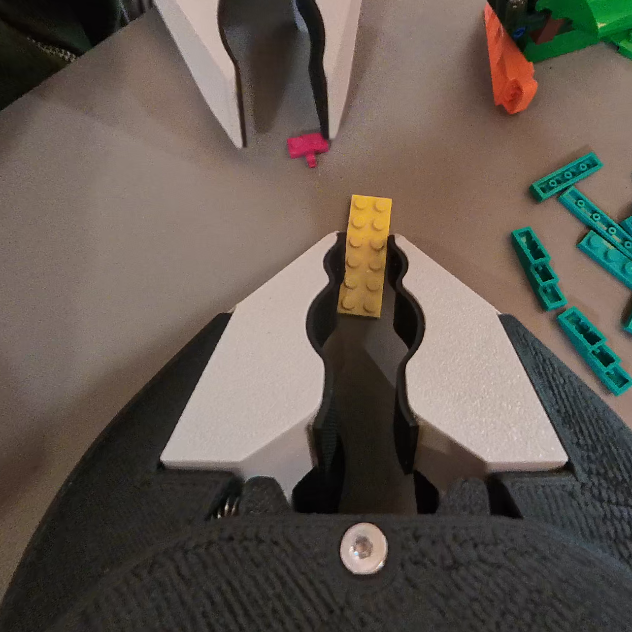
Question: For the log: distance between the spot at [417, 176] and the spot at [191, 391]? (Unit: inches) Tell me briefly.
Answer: Approximately 4.8 in.

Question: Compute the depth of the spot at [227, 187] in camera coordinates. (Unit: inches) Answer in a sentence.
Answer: I'd say 6.4 in.

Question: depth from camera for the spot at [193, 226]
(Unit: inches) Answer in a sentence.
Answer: The spot at [193, 226] sits about 6.3 in away.

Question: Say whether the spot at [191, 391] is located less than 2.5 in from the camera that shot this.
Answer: No.

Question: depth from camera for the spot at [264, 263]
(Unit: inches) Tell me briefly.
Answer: Approximately 6.1 in.

